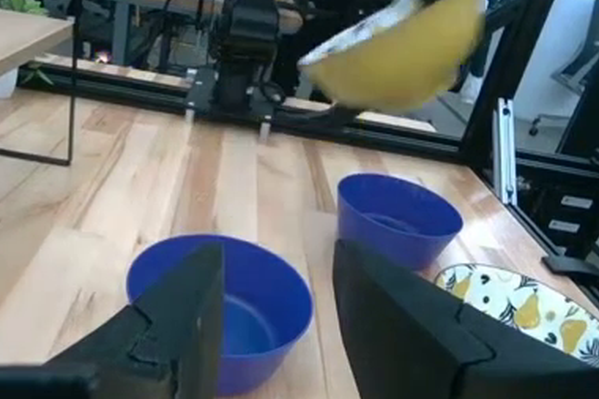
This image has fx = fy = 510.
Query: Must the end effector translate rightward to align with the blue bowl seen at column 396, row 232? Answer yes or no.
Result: yes
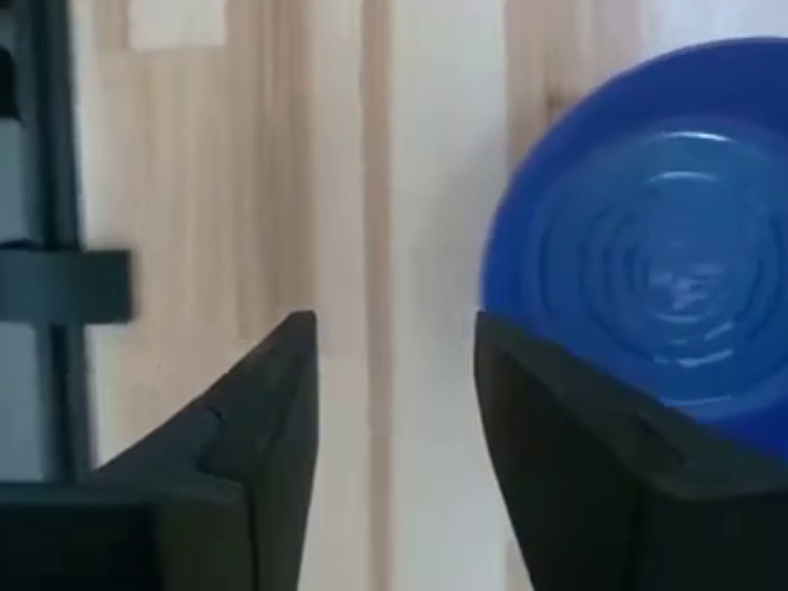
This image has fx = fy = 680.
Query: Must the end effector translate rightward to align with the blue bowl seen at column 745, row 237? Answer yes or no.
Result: yes
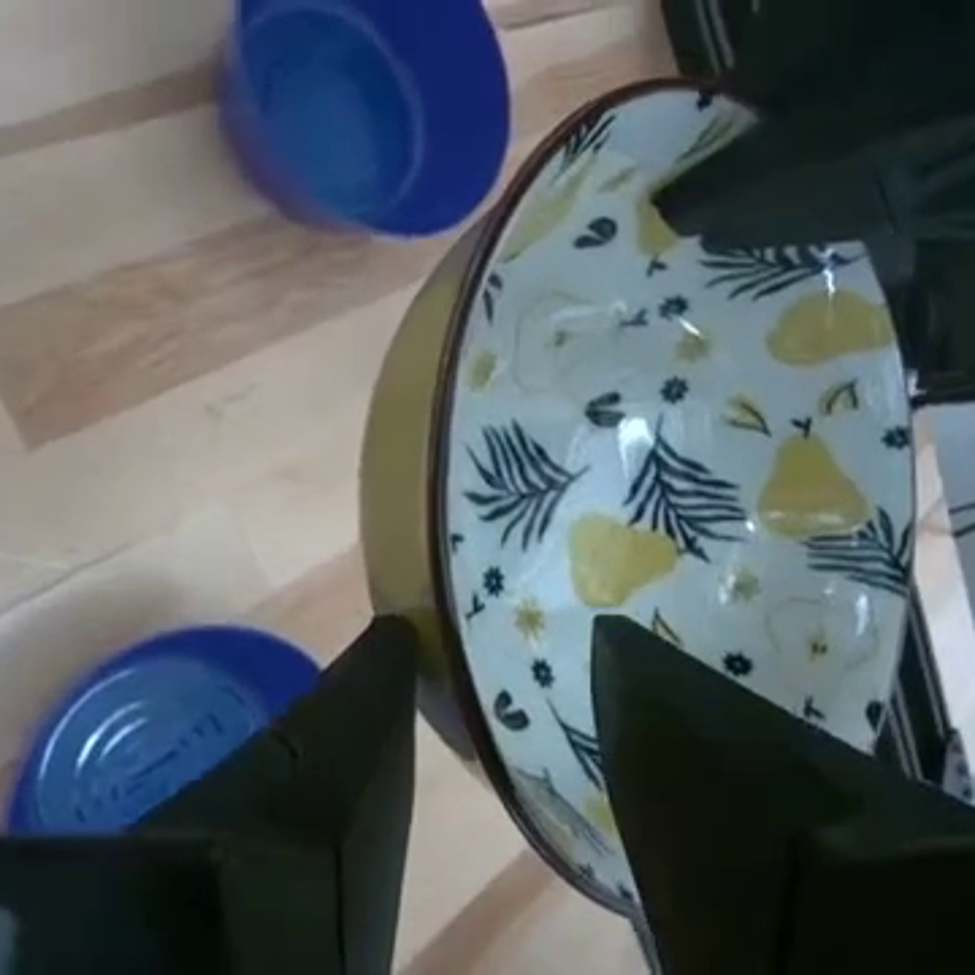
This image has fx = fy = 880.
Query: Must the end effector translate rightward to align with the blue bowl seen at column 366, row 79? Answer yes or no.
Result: no
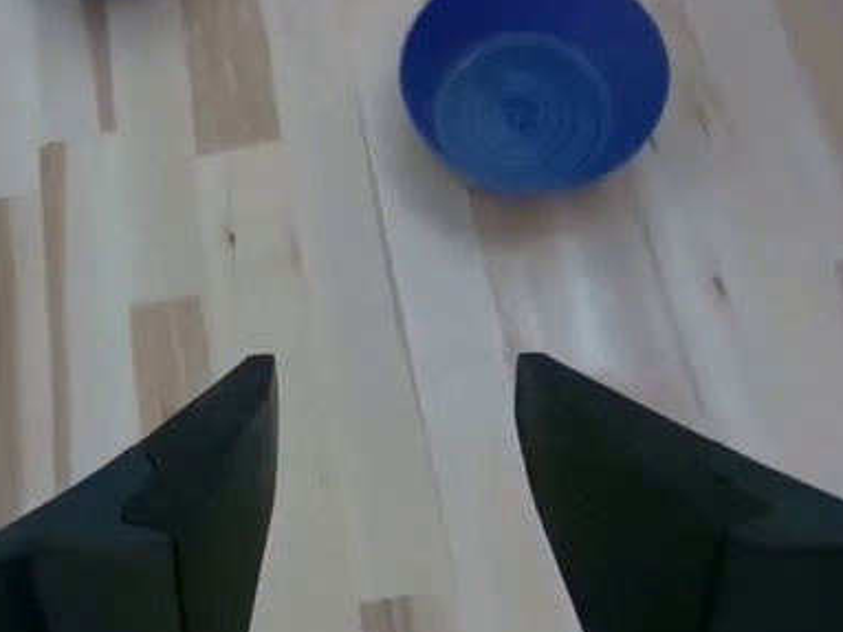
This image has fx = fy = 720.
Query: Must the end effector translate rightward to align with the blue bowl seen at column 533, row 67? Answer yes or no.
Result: yes
